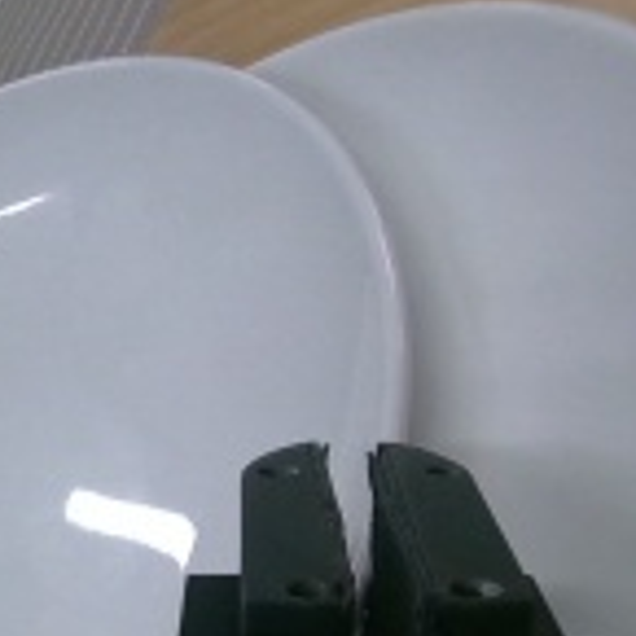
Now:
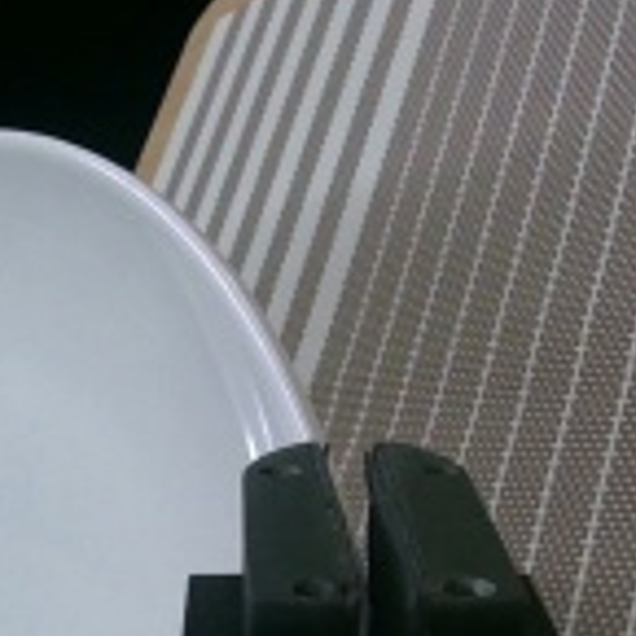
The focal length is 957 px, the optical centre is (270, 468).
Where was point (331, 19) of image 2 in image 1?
out of view
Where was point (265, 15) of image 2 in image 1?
out of view
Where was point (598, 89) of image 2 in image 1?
out of view
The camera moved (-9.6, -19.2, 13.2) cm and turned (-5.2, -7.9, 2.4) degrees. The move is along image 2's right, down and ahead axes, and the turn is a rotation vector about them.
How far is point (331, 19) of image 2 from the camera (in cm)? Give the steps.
In image 1: out of view, so can't triangulate
Depth ≈ 36.2 cm
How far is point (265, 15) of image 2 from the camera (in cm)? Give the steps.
In image 1: out of view, so can't triangulate
Depth ≈ 40.8 cm
